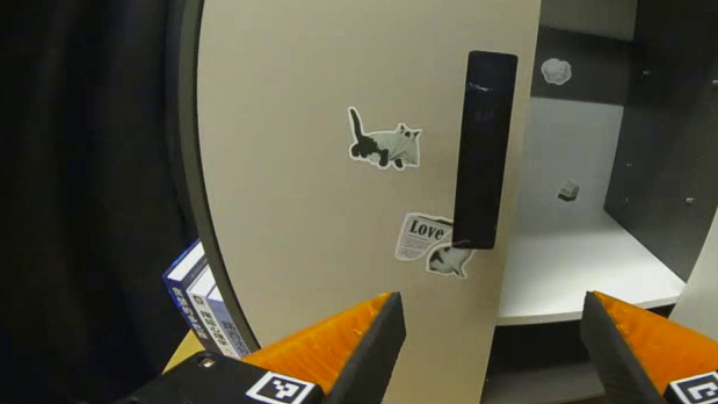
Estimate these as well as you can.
Query: I want to know how far the surface at (701, 170) is from the camera.
Result: Depth: 0.269 meters.
Query: What is the distance between the camera and the surface at (479, 231)?
Result: 0.227 meters.
Query: how far is the surface at (479, 231) from the surface at (668, 80) in real life
Result: Roughly 0.362 meters in a straight line.
Query: Is distance camera to the surface at (655, 172) smaller than 0.6 meters? Yes or no?
Result: Yes.
Query: Compute the depth of the surface at (464, 337) in camera coordinates.
Result: The surface at (464, 337) sits about 0.329 meters away.
Query: How long would a straight line from the surface at (365, 271) to the surface at (701, 170) be?
Result: approx 0.365 meters
Query: How far into the scene is the surface at (233, 249), counting from the camera?
Result: Estimated at 0.306 meters.
